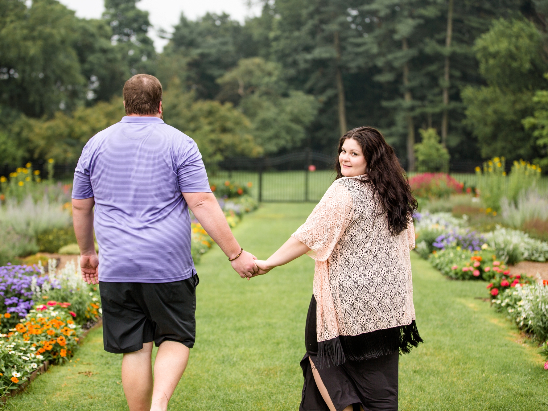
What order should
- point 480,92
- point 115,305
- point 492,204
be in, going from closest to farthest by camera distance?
point 115,305, point 492,204, point 480,92

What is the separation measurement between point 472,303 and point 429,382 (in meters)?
2.31

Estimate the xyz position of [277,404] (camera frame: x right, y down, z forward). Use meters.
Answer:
(0.02, 1.27, 3.24)

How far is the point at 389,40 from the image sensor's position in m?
36.0

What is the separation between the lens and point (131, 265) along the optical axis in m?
2.27

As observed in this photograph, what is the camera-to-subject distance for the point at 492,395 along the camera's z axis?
3350 mm

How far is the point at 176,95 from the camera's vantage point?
2695 centimetres

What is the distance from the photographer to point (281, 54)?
40735 millimetres

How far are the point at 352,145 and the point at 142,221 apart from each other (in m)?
1.04

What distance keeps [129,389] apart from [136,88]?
1.42 meters

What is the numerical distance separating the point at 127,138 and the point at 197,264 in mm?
5392

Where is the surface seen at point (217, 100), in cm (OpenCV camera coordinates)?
(-436, -812, 3915)

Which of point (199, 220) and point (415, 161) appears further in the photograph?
point (415, 161)

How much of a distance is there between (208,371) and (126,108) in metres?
2.17

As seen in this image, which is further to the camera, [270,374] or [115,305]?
[270,374]

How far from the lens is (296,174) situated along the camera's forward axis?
3225 centimetres

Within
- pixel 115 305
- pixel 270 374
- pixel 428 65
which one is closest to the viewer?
pixel 115 305

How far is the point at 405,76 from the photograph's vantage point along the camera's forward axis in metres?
34.6

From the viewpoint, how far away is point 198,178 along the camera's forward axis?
2.35 m

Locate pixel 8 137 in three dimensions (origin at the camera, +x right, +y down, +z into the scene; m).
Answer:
(-13.24, -3.37, 25.10)

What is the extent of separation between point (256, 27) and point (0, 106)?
24.6 meters

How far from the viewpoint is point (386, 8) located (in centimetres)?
3458

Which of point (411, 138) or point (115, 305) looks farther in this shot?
point (411, 138)
